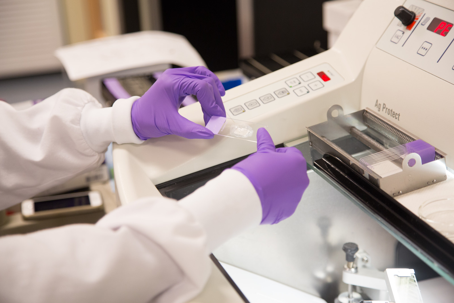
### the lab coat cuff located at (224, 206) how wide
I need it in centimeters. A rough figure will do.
About 8 centimeters.

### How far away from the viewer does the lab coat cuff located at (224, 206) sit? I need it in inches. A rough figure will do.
Looks like 28 inches.

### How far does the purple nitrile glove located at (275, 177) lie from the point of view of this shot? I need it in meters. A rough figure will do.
I'd estimate 0.76 meters.

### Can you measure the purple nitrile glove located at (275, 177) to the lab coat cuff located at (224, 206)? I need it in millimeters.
My estimate is 82 millimeters.

